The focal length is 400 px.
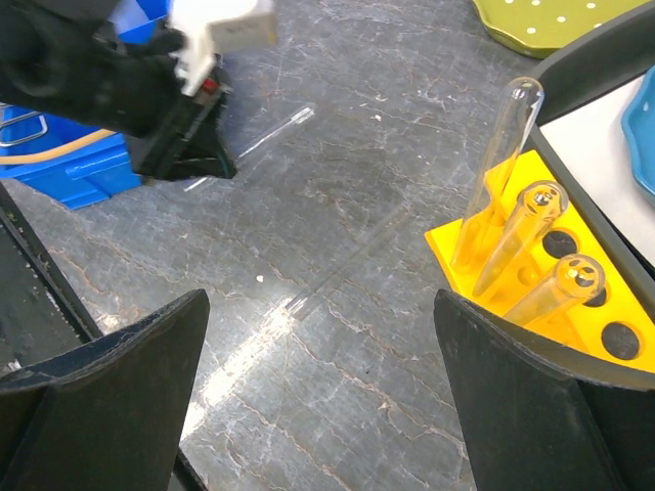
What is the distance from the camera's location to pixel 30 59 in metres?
0.18

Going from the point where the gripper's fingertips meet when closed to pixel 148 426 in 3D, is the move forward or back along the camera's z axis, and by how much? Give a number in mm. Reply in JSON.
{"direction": "back", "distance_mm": 50}

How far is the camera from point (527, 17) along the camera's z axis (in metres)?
0.41

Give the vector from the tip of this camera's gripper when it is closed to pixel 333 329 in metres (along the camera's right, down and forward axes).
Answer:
(0.008, 0.052, 0.200)

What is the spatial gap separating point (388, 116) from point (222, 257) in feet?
0.72

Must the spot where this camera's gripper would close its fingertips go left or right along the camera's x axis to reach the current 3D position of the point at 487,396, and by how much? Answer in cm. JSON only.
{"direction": "right", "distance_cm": 4.4}

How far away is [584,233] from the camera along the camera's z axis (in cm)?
24.6

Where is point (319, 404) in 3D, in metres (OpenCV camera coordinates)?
(-0.005, 0.131, 0.330)

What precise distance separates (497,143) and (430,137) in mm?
198

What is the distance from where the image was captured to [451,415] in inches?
12.12

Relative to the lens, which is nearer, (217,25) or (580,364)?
(580,364)

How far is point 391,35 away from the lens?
0.45 m

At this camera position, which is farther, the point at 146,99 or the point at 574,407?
the point at 146,99

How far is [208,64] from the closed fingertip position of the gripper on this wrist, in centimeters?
17.1

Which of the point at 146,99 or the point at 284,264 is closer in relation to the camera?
the point at 146,99

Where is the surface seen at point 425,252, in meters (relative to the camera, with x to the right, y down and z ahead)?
(0.088, 0.005, 0.356)

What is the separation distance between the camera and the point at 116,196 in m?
0.45

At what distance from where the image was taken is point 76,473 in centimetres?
7.1

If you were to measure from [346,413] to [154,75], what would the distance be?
284 millimetres

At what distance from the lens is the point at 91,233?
43.8cm

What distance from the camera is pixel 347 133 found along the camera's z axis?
0.41m

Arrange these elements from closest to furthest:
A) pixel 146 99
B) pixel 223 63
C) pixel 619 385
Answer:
pixel 619 385
pixel 146 99
pixel 223 63

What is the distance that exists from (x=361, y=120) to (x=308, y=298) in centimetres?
19.3

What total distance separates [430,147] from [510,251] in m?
0.20

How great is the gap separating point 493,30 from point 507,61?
0.03m

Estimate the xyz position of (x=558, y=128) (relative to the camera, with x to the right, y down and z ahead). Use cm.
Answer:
(19.2, -9.8, 32.8)

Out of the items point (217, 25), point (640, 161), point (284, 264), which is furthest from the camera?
point (284, 264)
